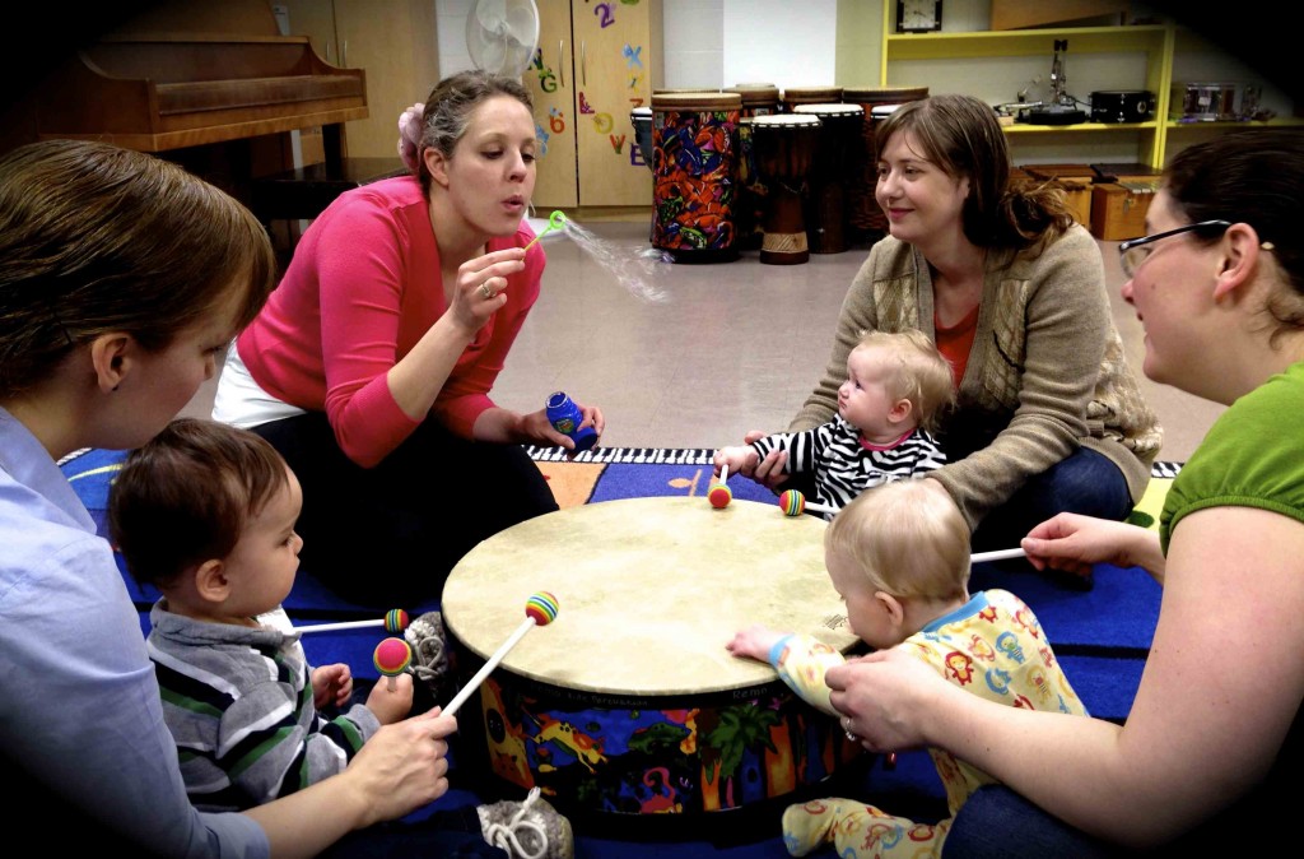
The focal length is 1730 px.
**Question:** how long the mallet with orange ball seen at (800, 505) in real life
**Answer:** Roughly 0.33 m.

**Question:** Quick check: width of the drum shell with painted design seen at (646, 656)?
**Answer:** Roughly 0.46 m.

